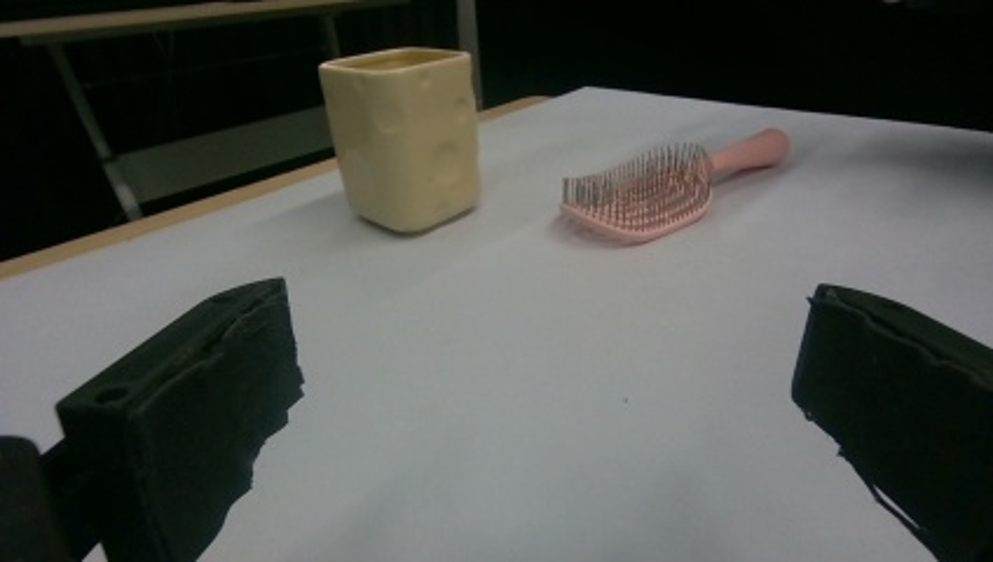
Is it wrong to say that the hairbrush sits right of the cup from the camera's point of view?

No

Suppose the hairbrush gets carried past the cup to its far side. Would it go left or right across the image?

Left

